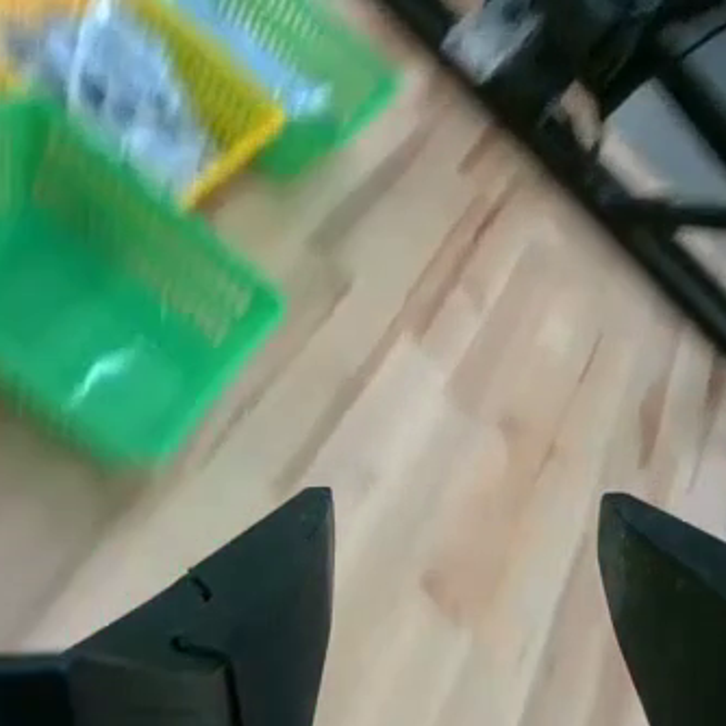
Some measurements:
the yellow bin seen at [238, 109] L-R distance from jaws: Left: 4.4 inches.
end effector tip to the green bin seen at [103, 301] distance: 11.7 inches.
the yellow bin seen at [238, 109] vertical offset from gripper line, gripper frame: Up: 2.9 inches.
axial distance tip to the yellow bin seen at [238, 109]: 13.5 inches.
